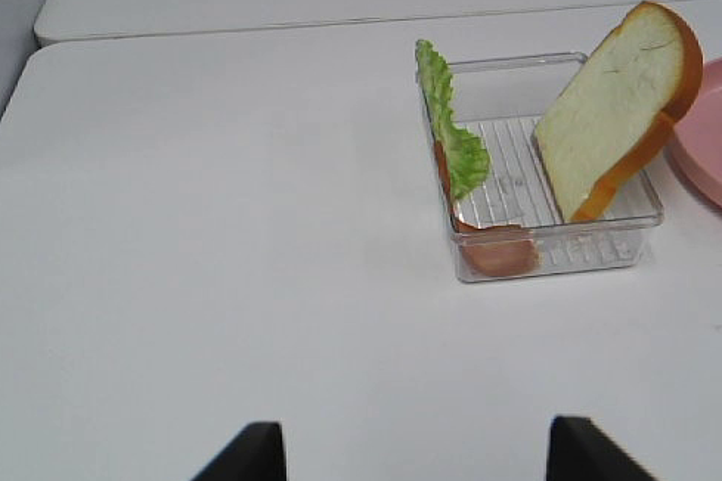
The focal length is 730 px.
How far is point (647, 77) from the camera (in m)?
0.462
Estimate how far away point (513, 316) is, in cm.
46.2
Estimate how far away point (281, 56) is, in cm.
66.4
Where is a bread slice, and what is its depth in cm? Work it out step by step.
Position in the image: (613, 118)
Edge pixels: (553, 193), (686, 25)
Size in the image = √((686 - 553)² + (193 - 25)²) = 214 px
Actual size ≈ 13.5 cm
Distance = focal length · actual size / size in the image = 730 · 13.5 / 214 = 46.1 cm
